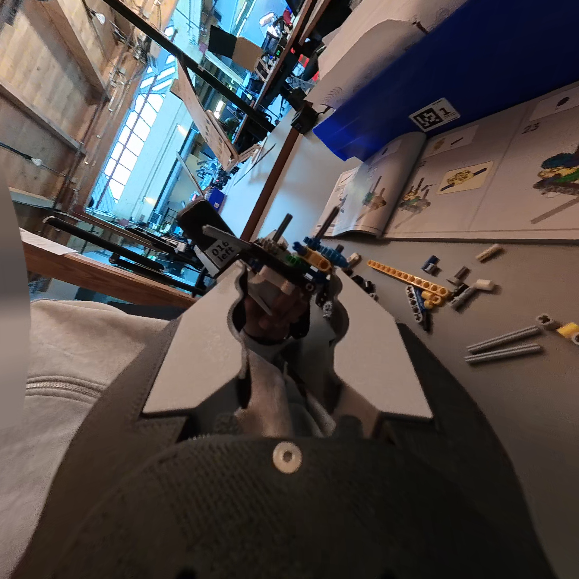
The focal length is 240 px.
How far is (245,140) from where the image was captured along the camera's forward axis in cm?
398.2

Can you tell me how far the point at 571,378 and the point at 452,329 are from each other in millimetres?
65

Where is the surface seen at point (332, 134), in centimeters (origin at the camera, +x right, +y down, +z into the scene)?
(5.9, -21.5, 33.6)

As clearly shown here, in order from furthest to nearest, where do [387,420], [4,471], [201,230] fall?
[201,230], [4,471], [387,420]

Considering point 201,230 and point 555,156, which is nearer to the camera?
point 555,156

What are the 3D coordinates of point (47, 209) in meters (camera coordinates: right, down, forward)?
(-4.452, -1.469, 4.475)

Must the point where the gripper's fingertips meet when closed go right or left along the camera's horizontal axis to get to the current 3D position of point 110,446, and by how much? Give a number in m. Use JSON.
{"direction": "left", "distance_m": 0.040}

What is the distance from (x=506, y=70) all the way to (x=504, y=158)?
6.4 cm

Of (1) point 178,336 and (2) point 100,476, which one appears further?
(1) point 178,336

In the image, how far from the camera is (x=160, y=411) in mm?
62

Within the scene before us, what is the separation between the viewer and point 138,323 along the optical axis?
32.8 cm

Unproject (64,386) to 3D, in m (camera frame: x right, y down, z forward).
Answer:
(-0.209, 0.090, 0.226)

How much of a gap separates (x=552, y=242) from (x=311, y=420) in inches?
9.51

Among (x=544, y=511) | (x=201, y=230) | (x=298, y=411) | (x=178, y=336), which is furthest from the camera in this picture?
(x=201, y=230)

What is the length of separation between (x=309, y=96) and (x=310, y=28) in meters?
2.17

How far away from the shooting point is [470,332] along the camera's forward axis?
17.6 centimetres

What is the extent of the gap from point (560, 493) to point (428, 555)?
0.480ft

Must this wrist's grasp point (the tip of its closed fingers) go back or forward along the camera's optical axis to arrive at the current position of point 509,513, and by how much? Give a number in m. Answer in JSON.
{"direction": "back", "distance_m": 0.107}

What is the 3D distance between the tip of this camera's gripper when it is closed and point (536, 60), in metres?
0.23

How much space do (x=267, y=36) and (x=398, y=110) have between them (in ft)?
16.75

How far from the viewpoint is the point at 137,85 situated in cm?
495.7

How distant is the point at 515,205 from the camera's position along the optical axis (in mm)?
179

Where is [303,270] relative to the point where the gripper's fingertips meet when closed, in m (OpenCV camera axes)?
(0.009, 0.002, 0.007)

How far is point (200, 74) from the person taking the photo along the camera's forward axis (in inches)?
54.64

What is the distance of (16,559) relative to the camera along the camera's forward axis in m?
0.14

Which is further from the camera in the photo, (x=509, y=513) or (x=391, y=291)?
(x=391, y=291)

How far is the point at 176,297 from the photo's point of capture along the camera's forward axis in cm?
189.5
